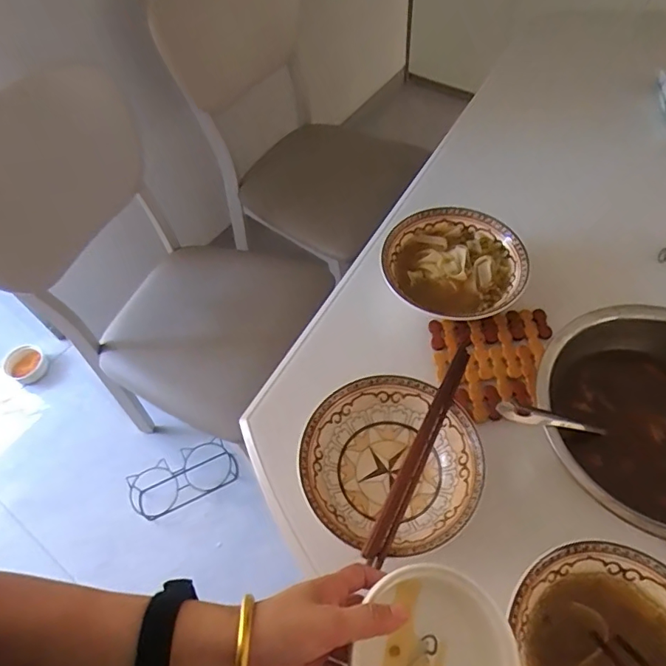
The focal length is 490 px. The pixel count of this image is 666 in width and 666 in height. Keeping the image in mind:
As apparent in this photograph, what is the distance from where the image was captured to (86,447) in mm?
1404

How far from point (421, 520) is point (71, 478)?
1230 millimetres

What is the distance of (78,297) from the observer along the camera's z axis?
110.0cm

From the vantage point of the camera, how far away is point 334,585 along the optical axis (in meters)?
0.37

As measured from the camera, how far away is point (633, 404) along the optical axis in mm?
520

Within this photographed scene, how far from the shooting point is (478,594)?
1.208 feet

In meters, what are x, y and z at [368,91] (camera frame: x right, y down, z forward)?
(0.166, -1.121, 2.291)

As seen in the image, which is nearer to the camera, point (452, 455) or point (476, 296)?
point (452, 455)

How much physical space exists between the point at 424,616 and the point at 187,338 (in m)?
0.76

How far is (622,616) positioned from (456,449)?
0.640 feet

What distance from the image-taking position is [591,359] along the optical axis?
54.3 cm

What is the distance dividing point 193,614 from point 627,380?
0.48 metres

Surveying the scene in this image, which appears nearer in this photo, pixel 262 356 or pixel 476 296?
pixel 476 296

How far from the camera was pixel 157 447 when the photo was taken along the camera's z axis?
1325mm

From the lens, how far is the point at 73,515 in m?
1.33

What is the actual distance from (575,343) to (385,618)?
36.7 cm

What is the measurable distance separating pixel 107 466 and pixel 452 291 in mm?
1154

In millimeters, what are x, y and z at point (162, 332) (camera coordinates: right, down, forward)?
(-360, -1, 1040)

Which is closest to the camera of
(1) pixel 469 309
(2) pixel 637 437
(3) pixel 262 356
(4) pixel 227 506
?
(2) pixel 637 437

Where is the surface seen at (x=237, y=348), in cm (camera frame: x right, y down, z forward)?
(-19.8, 3.1, 102.5)

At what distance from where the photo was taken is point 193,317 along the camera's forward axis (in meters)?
1.04

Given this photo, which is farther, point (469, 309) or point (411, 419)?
point (469, 309)

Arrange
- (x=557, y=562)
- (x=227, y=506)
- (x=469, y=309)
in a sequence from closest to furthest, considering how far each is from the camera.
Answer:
(x=557, y=562), (x=469, y=309), (x=227, y=506)
